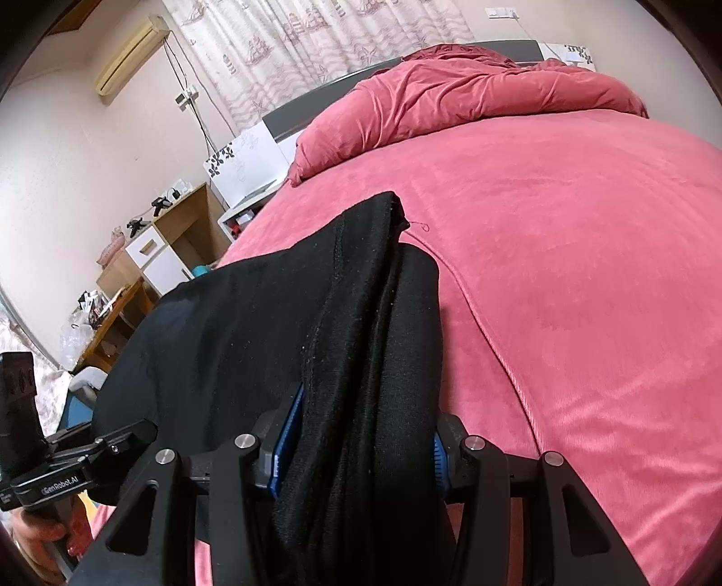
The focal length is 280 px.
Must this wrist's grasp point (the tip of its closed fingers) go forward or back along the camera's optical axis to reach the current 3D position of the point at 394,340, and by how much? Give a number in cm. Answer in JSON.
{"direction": "back", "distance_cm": 2.2}

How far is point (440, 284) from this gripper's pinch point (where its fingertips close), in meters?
0.17

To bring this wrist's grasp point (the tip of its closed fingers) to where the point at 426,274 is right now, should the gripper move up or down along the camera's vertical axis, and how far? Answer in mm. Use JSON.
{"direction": "up", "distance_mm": 56}

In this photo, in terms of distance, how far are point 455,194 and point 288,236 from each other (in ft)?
1.10

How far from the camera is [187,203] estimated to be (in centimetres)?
165.9

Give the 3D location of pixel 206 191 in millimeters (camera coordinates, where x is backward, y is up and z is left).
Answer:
(-1787, 974, 1194)

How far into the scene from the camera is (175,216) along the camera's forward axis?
5.113 ft

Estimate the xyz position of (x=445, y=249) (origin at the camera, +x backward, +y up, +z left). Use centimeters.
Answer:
(-29.8, 7.5, -9.7)

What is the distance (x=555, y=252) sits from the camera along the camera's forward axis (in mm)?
223

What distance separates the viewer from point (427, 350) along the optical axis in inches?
4.17

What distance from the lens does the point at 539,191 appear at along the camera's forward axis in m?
0.31

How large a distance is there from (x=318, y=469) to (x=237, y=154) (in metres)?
2.00

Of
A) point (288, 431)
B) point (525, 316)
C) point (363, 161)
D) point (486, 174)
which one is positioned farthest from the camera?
point (363, 161)

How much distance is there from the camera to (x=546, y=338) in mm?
174

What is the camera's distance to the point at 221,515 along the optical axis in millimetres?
44

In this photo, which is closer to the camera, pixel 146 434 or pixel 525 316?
pixel 146 434

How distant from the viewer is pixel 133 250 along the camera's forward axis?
108.7 centimetres

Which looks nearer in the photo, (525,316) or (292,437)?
(292,437)

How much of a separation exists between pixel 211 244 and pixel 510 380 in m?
2.41

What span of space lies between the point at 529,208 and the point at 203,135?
85.27 inches

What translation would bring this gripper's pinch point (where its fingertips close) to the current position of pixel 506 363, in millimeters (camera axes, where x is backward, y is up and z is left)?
(-47, 3, -103)

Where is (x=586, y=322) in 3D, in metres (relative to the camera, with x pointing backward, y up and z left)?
(-0.163, -0.006, -0.177)

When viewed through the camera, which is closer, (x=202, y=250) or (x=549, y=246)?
(x=549, y=246)

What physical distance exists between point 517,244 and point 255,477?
0.30 meters

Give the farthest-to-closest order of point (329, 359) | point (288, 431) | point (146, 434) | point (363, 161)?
point (363, 161) → point (146, 434) → point (329, 359) → point (288, 431)

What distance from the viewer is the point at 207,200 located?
1.83m

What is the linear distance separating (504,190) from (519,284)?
0.696 feet
